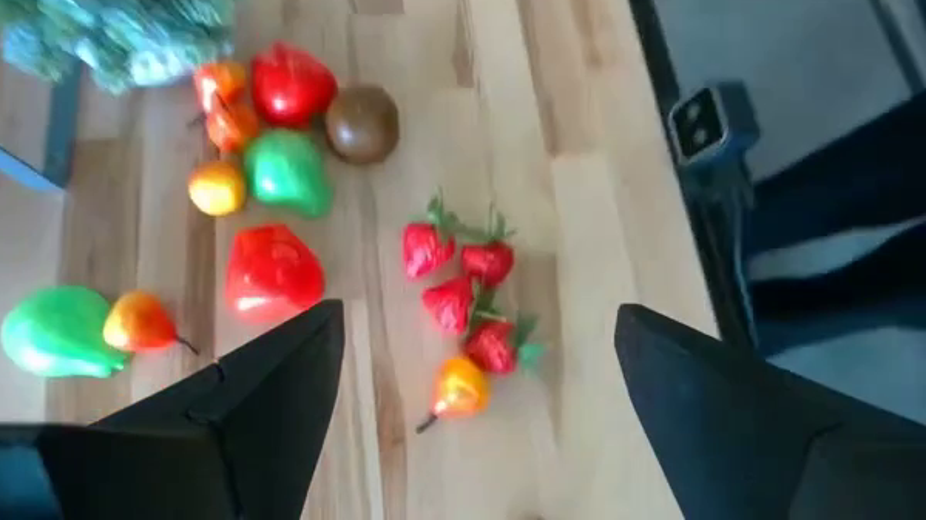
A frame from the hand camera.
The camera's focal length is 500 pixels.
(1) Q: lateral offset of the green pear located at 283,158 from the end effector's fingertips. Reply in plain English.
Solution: Approximately 10.1cm to the left.
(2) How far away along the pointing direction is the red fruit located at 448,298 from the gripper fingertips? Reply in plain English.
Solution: 16.1cm.
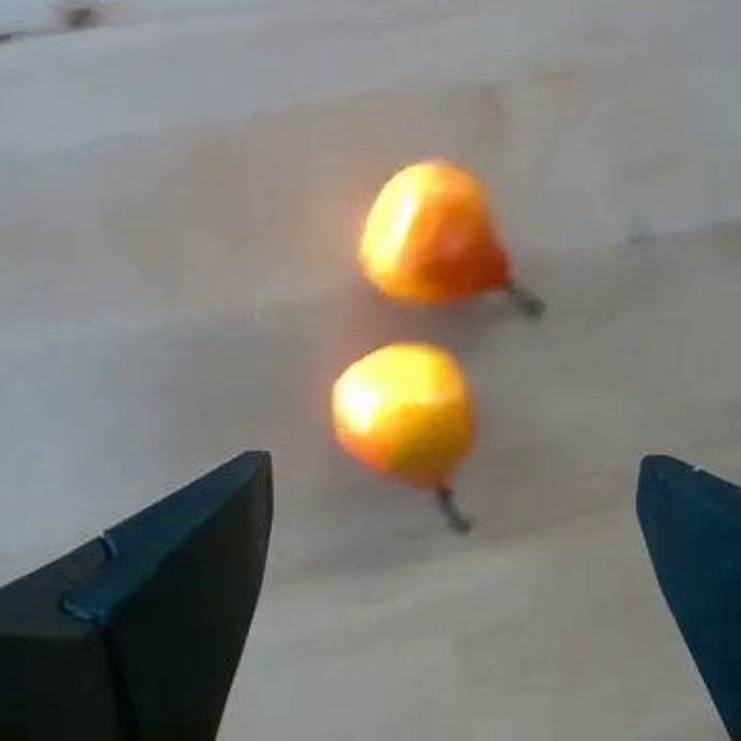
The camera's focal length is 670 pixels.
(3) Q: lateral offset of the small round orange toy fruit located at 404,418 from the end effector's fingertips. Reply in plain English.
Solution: Approximately 0.8cm to the left.
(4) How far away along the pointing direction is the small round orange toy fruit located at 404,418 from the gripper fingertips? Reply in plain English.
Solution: 3.1cm.
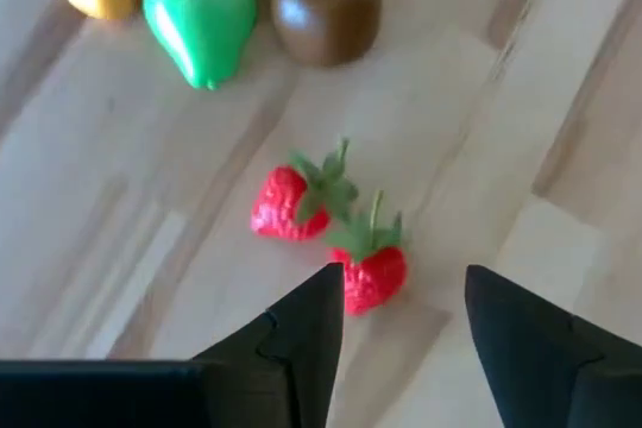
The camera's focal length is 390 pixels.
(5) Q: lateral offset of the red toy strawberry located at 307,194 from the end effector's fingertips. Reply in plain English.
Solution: Approximately 3.3cm to the left.
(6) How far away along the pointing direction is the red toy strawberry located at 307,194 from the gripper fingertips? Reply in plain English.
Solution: 4.5cm.
